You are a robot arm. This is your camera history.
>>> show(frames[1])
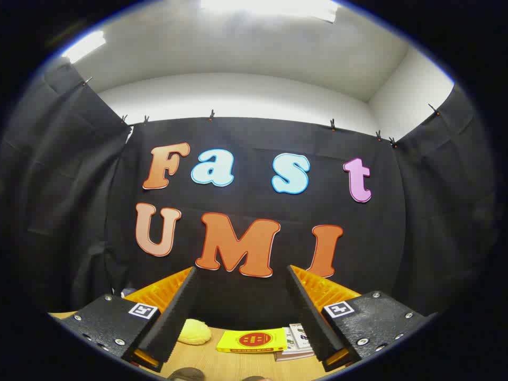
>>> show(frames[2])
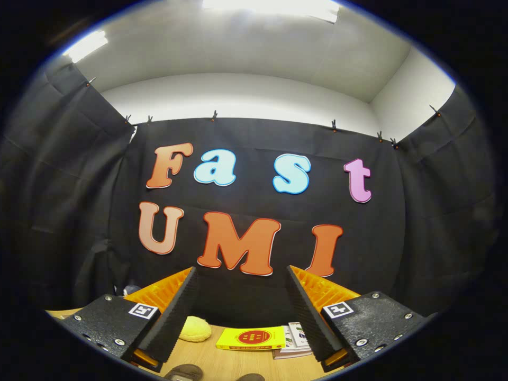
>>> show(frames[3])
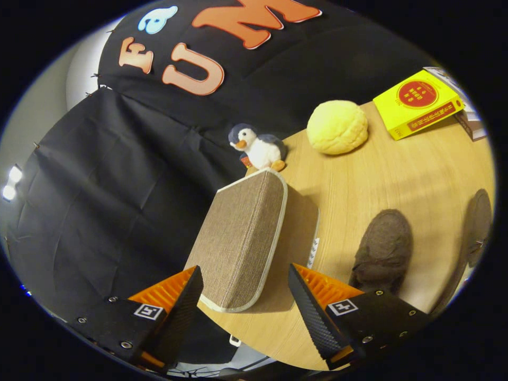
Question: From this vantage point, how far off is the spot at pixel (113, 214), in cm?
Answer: 66.0

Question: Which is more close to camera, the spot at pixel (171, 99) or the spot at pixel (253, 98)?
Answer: spot at pixel (253, 98)

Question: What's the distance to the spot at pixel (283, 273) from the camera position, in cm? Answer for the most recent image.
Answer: 25.0

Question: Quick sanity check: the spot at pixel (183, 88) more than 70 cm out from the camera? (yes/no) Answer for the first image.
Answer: Yes

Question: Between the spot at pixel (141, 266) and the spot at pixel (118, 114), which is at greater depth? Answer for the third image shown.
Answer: spot at pixel (118, 114)

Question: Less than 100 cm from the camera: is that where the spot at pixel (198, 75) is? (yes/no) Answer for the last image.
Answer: Yes

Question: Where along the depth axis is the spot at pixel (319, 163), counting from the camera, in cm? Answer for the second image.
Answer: 92.7

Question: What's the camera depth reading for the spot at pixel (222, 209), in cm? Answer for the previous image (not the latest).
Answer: 85.1

